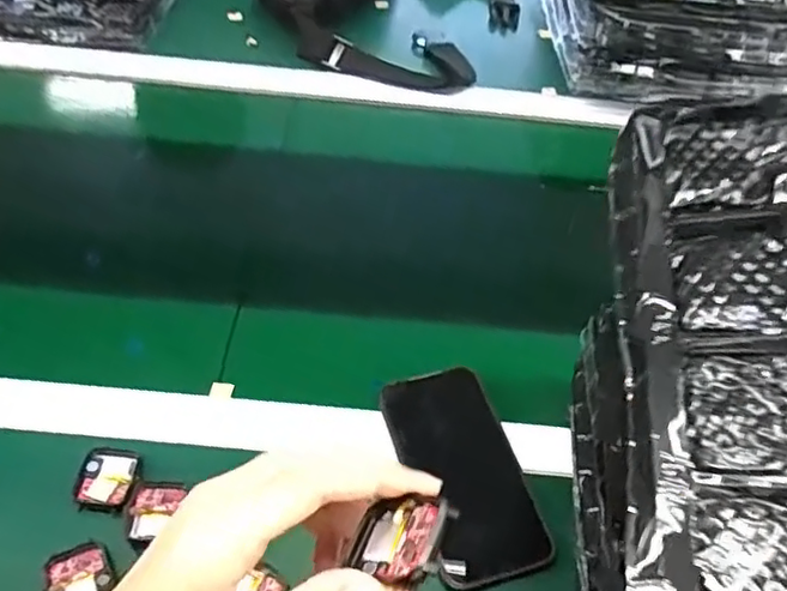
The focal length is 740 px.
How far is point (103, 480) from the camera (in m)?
0.487
